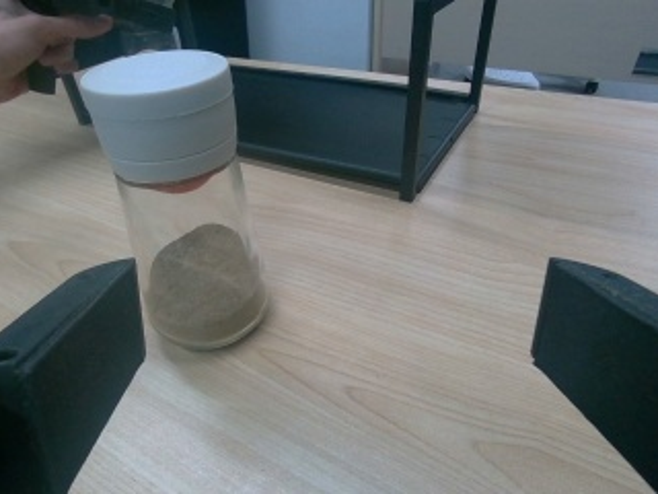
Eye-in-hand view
(1) How long is the white-lidded jar at [157, 93] physically?
Solution: about 16.1 centimetres
(2) Range to the white-lidded jar at [157, 93]?
Solution: about 17.9 centimetres
(3) Any idea how wide the white-lidded jar at [157, 93] is?
Solution: about 6.1 centimetres
